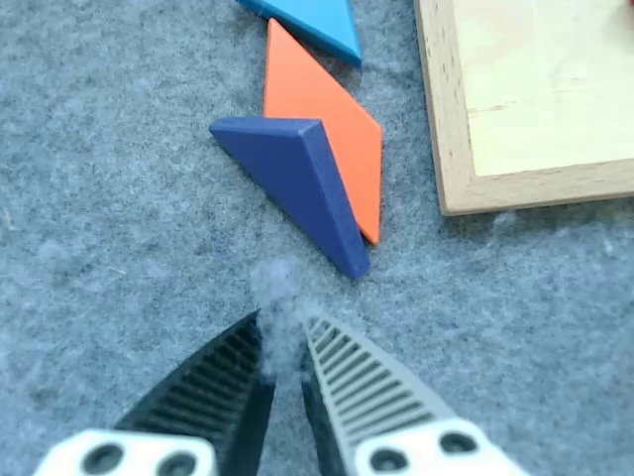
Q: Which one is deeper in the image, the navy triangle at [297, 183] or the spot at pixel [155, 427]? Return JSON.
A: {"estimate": "navy triangle at [297, 183]"}
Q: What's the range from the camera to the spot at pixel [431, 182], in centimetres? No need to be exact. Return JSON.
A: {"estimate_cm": 14}
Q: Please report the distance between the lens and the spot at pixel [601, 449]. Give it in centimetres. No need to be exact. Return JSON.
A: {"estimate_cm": 13}
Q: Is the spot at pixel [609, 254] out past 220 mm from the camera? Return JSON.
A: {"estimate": false}
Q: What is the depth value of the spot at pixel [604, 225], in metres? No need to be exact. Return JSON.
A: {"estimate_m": 0.13}
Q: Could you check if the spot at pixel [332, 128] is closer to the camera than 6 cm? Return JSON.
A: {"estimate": false}
